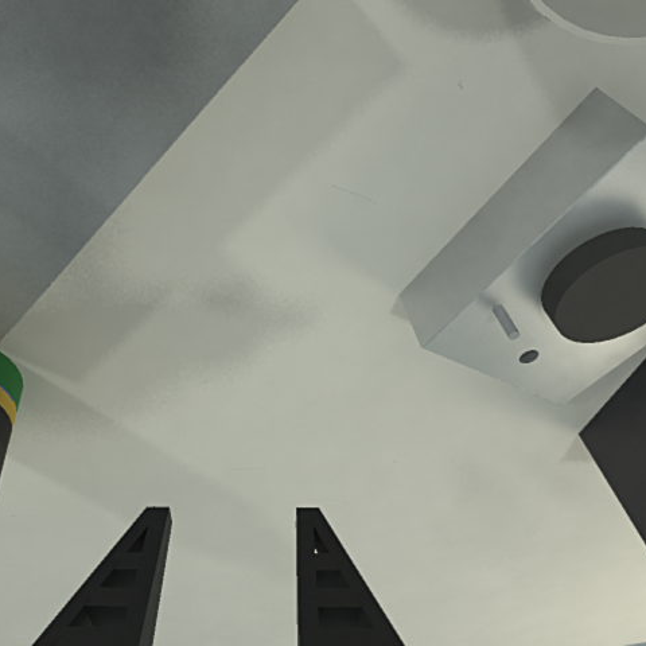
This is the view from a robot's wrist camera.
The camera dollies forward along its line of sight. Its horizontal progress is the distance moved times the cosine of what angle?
45°
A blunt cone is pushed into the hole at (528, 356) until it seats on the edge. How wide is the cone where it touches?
8 mm
